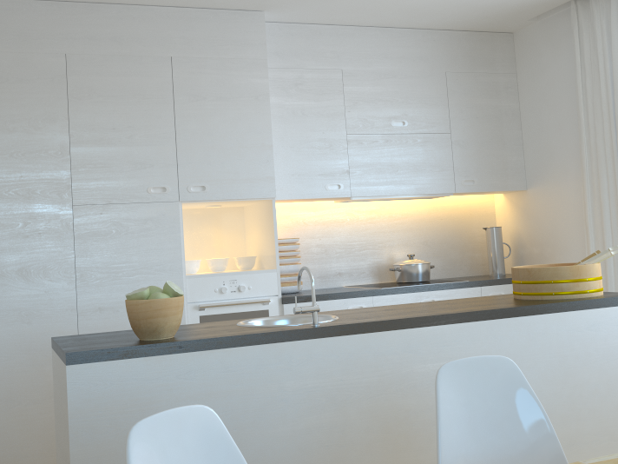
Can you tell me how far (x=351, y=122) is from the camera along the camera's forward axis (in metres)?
5.08

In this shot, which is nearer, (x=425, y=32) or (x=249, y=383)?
(x=249, y=383)

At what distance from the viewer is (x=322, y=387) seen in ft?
9.01

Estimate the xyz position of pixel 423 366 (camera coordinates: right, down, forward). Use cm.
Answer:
(42, 50, 291)

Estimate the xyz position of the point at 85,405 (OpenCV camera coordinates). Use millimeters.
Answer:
(-708, 548, 2426)

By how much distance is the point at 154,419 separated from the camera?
163 cm

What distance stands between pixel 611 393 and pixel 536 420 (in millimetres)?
1232

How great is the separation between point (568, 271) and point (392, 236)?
7.68 ft

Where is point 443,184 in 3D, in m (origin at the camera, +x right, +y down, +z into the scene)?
(0.92, -0.33, 5.33)

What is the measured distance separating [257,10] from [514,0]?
162cm

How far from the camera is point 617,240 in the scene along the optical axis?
4.75 metres

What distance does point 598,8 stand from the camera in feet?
15.7

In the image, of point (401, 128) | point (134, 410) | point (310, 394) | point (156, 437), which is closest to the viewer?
point (156, 437)

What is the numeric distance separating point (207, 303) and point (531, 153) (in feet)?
8.56

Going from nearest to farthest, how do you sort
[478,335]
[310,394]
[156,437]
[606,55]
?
[156,437]
[310,394]
[478,335]
[606,55]

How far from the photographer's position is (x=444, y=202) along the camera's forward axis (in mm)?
5787

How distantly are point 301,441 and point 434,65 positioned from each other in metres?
3.37

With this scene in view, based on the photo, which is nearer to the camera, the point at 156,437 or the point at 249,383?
the point at 156,437

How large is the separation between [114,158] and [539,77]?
3.01 meters

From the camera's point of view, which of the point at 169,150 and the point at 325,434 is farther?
the point at 169,150

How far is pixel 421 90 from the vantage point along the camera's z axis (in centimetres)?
530

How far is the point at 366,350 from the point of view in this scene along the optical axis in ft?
9.25

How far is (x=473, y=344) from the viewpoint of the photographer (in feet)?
9.83
